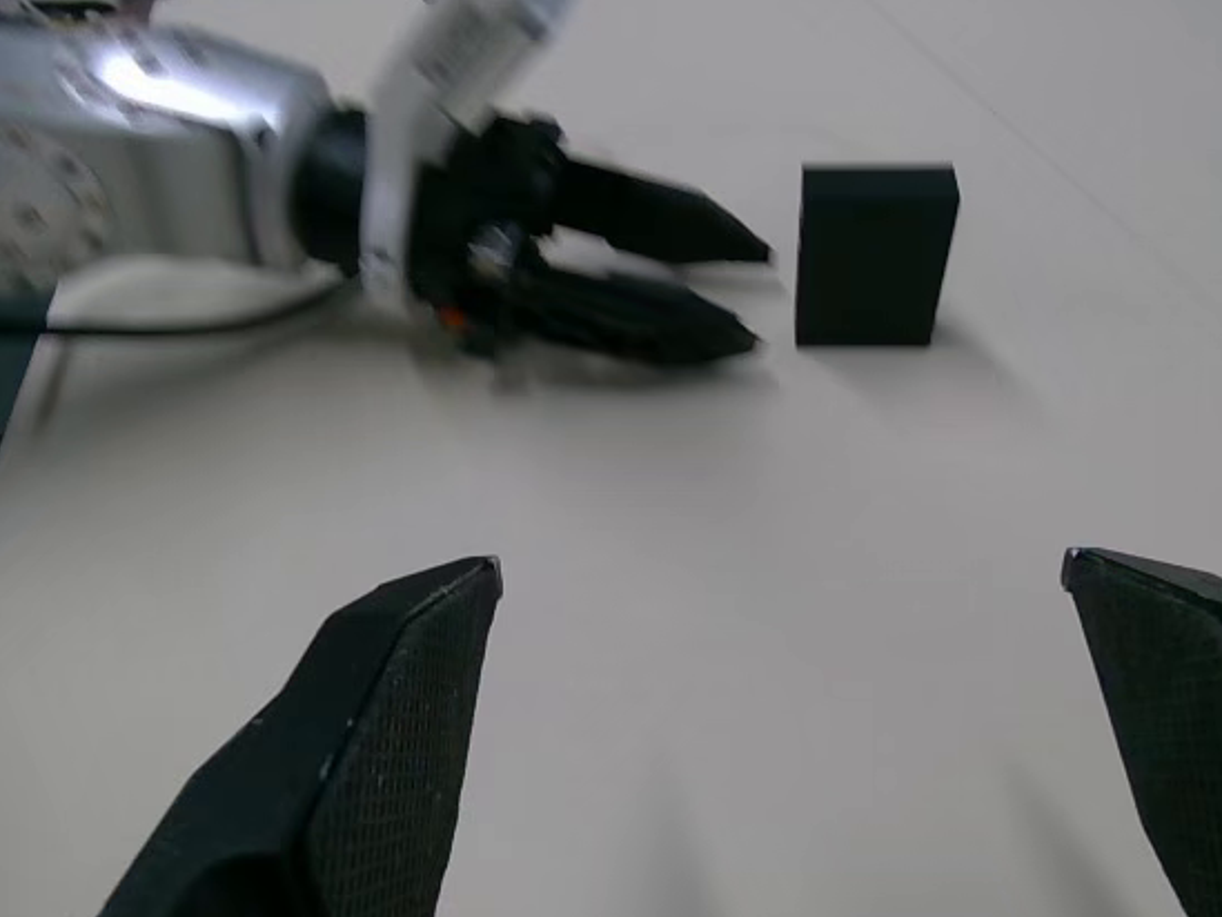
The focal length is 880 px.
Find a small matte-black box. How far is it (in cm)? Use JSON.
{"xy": [878, 225], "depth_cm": 25.3}
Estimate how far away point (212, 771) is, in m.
0.06
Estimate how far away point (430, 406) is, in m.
0.27
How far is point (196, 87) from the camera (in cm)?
24.4
